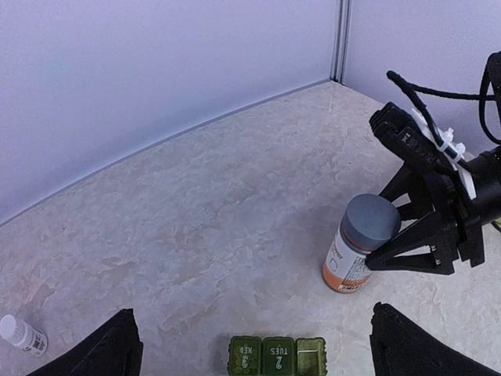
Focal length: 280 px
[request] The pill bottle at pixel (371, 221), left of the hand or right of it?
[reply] Right.
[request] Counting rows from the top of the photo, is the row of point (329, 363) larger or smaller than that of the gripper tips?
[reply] Larger.
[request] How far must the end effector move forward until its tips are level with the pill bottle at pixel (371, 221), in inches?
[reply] 4.6 inches.
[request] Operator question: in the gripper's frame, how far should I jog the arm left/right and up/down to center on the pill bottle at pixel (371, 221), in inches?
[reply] Right by 3.9 inches, down by 1.2 inches.
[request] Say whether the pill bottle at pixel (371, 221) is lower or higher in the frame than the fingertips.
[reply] Higher.
